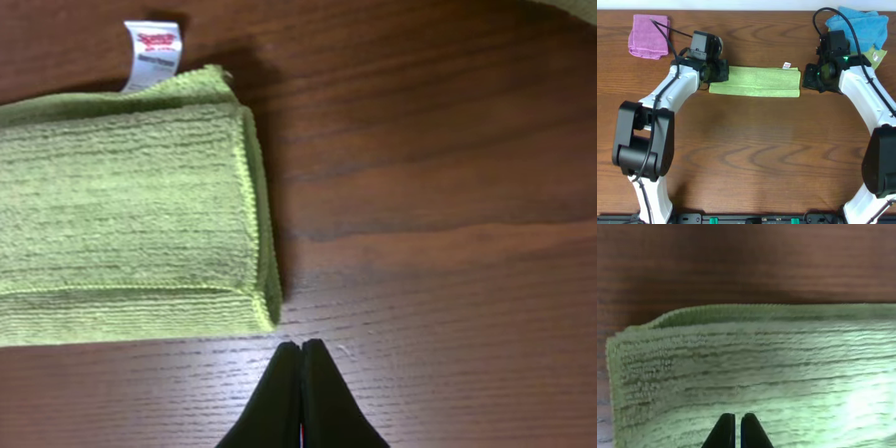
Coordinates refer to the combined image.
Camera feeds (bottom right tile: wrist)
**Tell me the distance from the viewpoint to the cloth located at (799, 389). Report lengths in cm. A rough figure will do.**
~15 cm

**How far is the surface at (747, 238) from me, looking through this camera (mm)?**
~157 mm

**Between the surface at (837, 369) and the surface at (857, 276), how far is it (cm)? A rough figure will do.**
~7 cm

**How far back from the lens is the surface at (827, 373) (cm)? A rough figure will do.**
~16 cm

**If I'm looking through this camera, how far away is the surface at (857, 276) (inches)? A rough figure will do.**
~7 in

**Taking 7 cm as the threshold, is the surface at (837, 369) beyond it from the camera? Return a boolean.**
True

